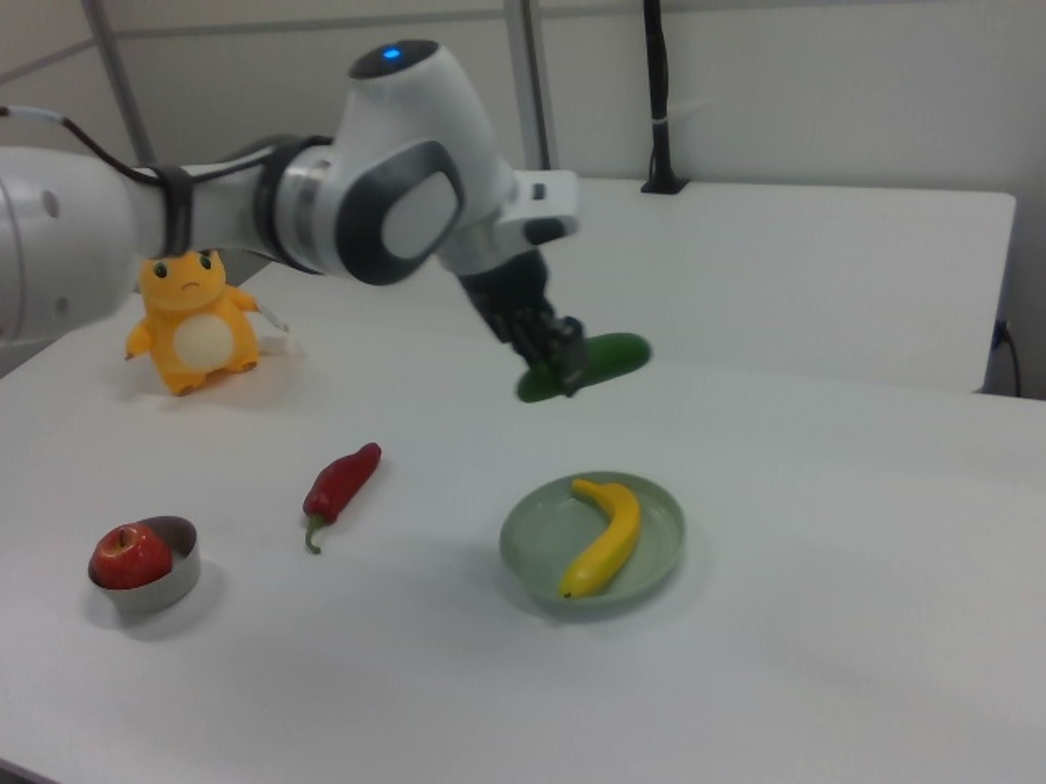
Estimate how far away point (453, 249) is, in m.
0.785
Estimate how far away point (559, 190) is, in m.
0.788
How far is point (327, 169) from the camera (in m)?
0.693
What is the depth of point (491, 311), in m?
0.840
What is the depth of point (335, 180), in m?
0.682
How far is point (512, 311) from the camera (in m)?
0.837
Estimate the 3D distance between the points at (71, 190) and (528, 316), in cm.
40.8
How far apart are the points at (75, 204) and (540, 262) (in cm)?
39.7
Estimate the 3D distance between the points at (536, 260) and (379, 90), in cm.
20.5
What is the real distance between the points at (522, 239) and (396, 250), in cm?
12.7
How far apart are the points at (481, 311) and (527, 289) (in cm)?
4.6
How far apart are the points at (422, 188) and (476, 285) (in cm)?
14.3
